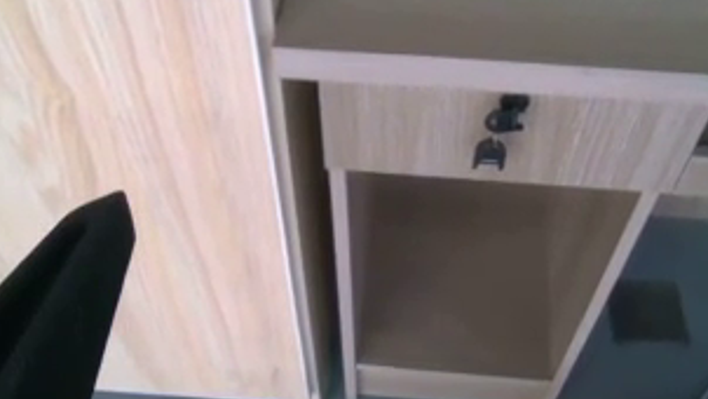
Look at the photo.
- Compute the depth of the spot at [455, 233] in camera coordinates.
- 103.9 centimeters
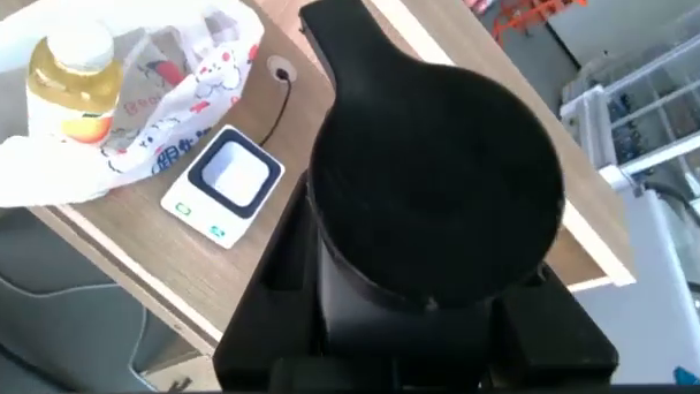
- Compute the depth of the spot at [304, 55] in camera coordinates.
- 64.5 centimeters
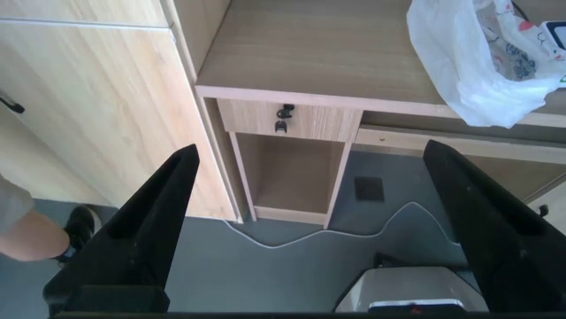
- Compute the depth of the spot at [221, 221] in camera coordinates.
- 104.1 centimeters
